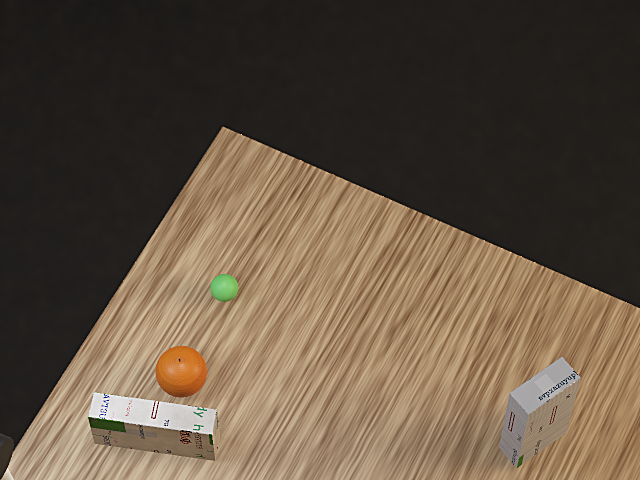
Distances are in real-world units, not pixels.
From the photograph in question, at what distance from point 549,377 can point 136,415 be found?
54.7cm

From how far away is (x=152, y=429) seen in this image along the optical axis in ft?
8.419

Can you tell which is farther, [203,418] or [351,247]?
[351,247]

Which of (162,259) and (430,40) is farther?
(430,40)

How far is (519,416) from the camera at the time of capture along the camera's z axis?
2.502 metres

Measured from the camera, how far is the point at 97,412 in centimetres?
256.7

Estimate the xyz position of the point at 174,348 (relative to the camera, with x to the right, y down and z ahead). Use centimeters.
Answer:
(-19.9, 14.9, 264.7)

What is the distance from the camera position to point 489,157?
3911 mm

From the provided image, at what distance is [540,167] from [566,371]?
4.722 ft

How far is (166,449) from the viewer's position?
8.588 feet

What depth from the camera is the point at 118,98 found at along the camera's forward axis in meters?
3.983

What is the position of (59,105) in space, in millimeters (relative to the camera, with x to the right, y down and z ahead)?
(-536, -277, 3975)

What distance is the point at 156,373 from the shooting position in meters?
2.645

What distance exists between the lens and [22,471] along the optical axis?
2619 millimetres

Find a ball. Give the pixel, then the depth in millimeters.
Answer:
[224,287], 2718 millimeters

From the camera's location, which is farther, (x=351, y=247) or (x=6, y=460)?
(x=351, y=247)

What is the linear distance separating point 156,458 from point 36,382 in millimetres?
1079

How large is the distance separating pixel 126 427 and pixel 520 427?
52.2cm
